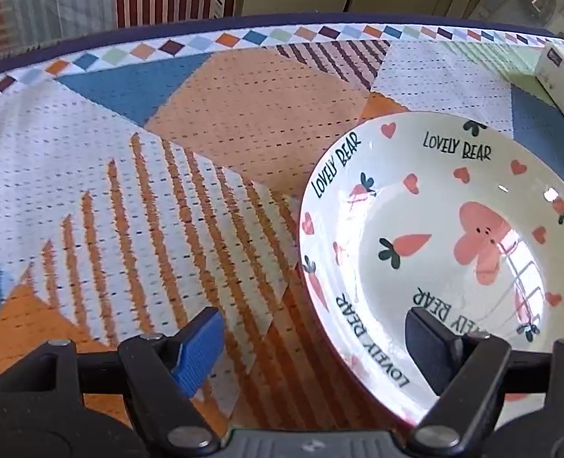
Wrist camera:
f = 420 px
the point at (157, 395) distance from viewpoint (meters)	0.076
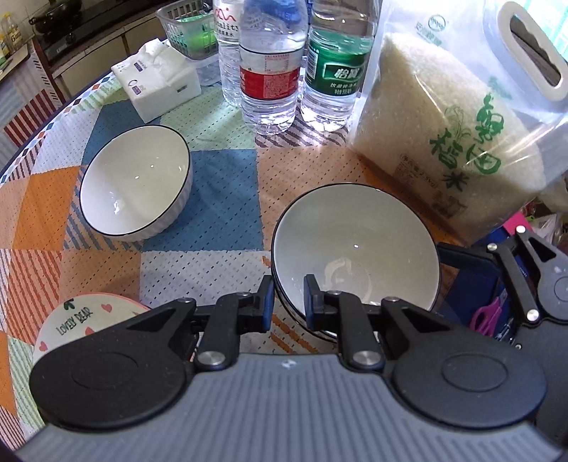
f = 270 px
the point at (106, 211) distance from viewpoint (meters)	0.211
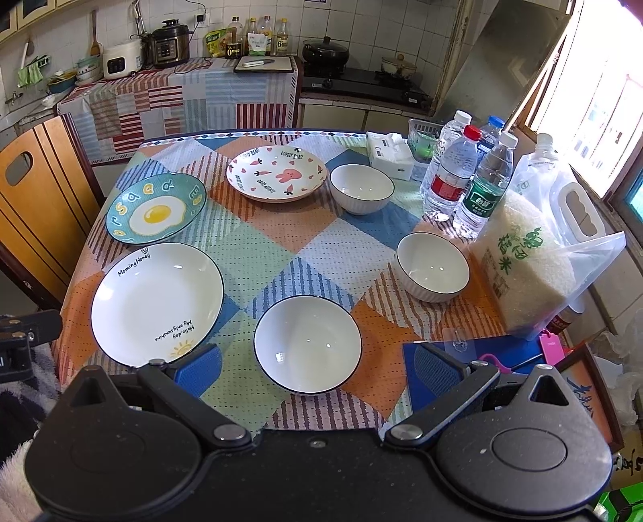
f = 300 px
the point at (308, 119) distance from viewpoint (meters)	1.395
